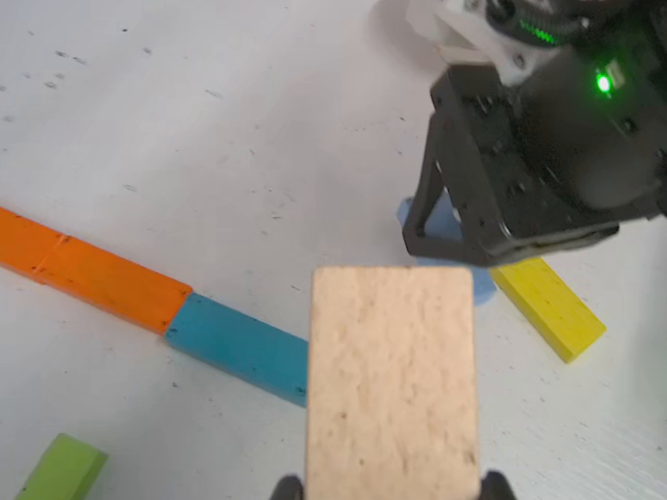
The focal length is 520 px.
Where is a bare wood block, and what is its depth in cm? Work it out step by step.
Position in the image: (391, 392)
Endpoints: (306, 449), (477, 449)
Apparent size = 477 - 306 = 171 px
Real size: about 2.8 cm
Distance from the camera = focal length * real size / apparent size = 520 * 2.8 / 171 = 8.5 cm
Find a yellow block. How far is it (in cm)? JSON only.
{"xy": [553, 308], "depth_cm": 30.6}
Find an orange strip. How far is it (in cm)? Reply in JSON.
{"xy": [89, 272], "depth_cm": 30.7}
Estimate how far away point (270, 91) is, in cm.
41.1
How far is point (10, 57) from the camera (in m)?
0.42
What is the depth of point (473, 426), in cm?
8.9
